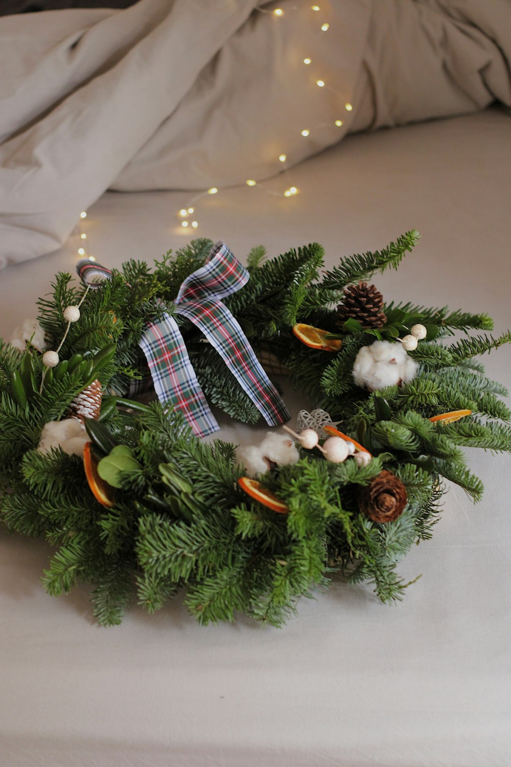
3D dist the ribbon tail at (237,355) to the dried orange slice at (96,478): 23.9 cm
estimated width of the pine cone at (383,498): 3.7 cm
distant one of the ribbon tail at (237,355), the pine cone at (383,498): the ribbon tail
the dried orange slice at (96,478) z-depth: 79.4 cm
